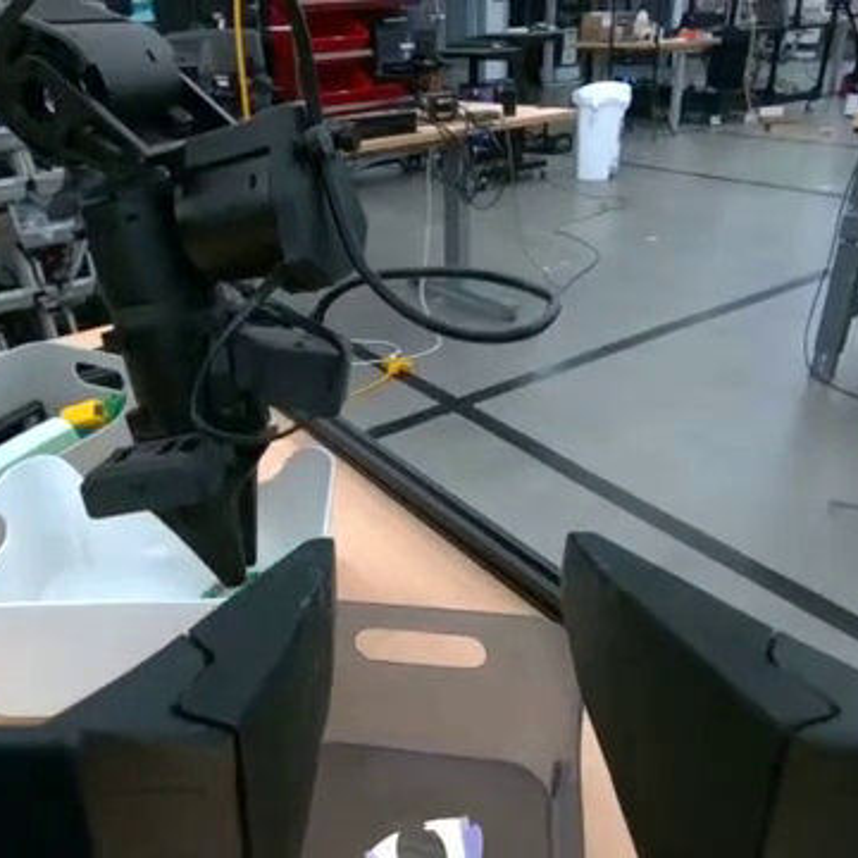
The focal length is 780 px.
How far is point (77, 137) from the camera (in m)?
0.331
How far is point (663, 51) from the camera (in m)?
5.882
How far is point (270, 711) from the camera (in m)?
0.067
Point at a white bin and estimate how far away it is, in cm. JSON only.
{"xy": [604, 96], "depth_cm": 499.8}
